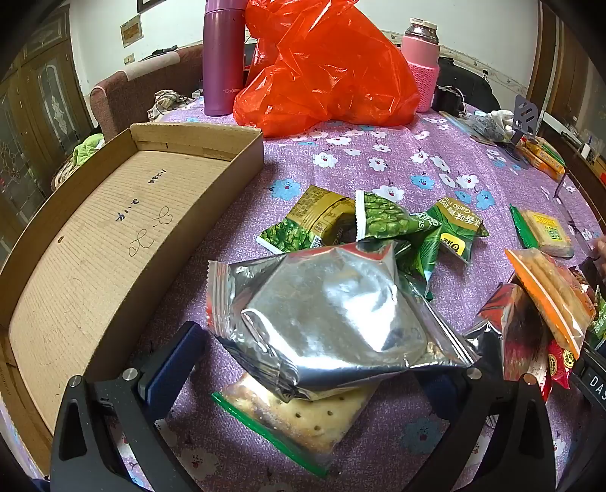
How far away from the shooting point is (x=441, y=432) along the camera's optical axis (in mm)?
76

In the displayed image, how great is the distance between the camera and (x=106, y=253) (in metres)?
0.133

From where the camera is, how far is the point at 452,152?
227 millimetres

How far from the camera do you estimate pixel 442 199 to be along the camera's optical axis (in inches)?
5.61

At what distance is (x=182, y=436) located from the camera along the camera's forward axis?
76 mm

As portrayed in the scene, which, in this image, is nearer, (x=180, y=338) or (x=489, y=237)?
(x=180, y=338)

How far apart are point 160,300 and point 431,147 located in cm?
29.1

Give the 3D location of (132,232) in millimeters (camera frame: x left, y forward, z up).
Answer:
(133, 146, 17)

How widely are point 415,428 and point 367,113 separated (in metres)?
0.305

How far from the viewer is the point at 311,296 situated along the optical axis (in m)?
0.081

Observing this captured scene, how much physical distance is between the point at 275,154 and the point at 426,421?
24.3 cm

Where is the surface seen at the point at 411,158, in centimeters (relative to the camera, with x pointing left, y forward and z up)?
(-11.4, 21.2, 10.1)

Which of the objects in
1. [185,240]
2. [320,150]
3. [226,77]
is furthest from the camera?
[226,77]

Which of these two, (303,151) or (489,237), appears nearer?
(489,237)

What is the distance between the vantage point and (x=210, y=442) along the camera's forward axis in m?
0.076

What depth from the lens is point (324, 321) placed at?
7.6 cm

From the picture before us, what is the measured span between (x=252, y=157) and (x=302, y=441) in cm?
18.5

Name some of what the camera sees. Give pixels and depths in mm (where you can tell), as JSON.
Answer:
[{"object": "pink-sleeved jar", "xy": [420, 57]}, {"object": "silver foil packet", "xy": [333, 314], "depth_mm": 77}, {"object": "orange plastic bag", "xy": [326, 68], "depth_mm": 196}, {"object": "empty cardboard tray", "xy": [114, 242], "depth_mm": 140}, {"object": "purple flask", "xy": [224, 57]}, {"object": "green-edged cracker packet", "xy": [299, 420], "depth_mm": 73}]
